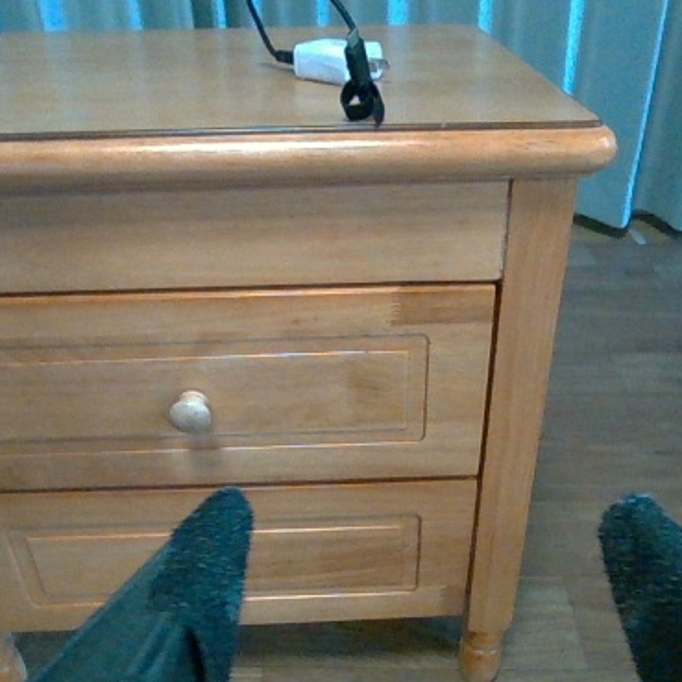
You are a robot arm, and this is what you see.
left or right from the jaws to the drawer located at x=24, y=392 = Left
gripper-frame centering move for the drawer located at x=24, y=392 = 0.210 meters to the left, then 0.181 meters down
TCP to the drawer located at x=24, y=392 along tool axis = 0.299 meters
